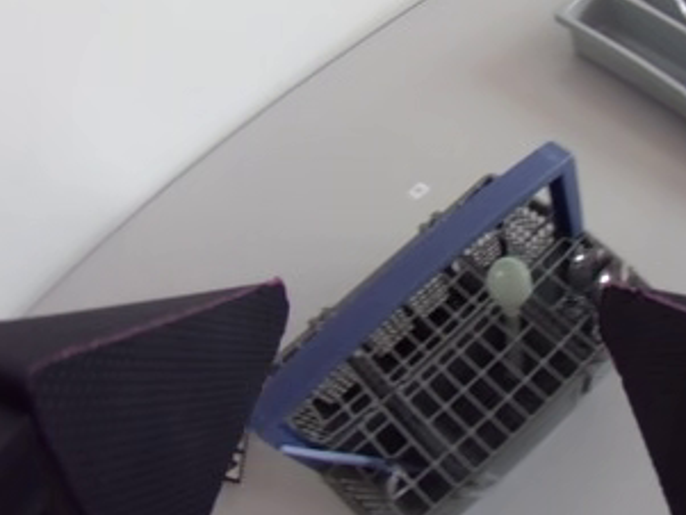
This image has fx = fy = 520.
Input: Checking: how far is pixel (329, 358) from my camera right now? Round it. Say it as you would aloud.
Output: nine inches
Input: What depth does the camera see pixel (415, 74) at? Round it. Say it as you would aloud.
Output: twenty-four inches
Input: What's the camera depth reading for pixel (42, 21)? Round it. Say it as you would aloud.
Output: eighteen inches
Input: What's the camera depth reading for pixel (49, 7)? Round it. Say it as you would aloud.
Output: eighteen inches
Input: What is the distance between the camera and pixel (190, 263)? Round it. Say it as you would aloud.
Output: twenty-three inches
